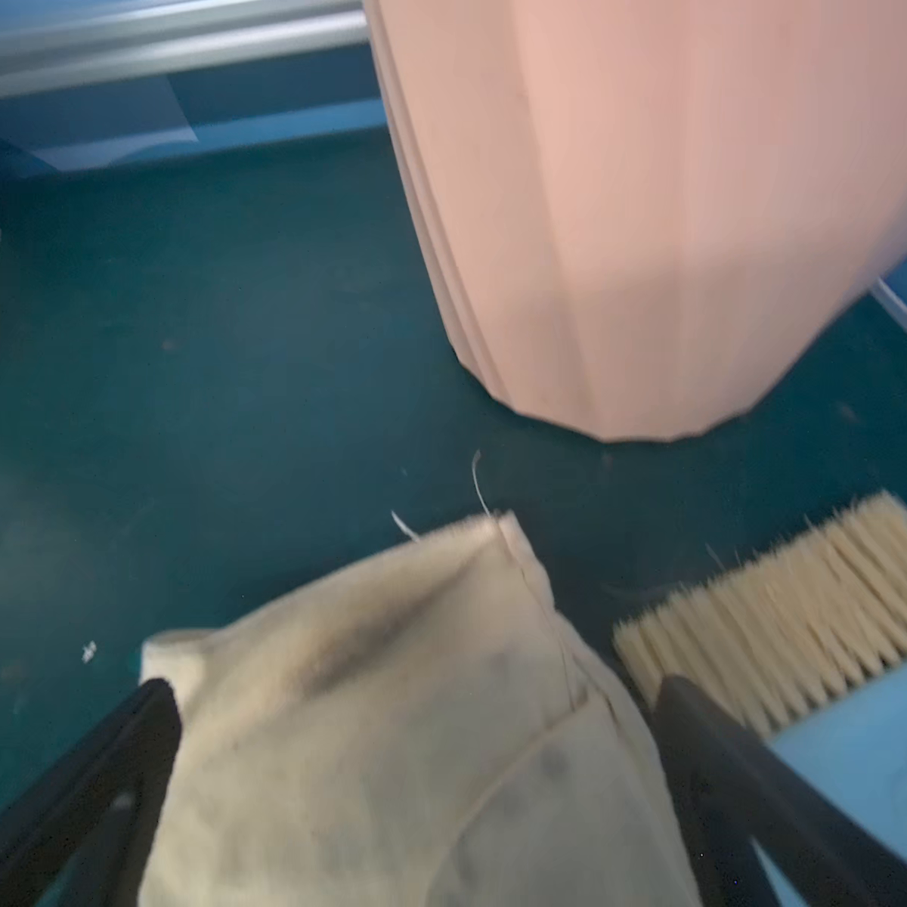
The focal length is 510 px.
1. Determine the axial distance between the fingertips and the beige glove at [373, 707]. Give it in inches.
Roughly 1.6 in
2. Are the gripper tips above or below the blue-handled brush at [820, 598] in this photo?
Below
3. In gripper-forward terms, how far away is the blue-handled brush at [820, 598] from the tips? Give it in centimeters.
Roughly 6.4 cm
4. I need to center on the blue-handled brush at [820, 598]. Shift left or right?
Right
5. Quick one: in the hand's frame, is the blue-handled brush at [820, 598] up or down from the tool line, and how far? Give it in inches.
1.2 in down
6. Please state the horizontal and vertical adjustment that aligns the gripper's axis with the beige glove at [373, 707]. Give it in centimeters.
1.1 cm to the left and 5.2 cm down
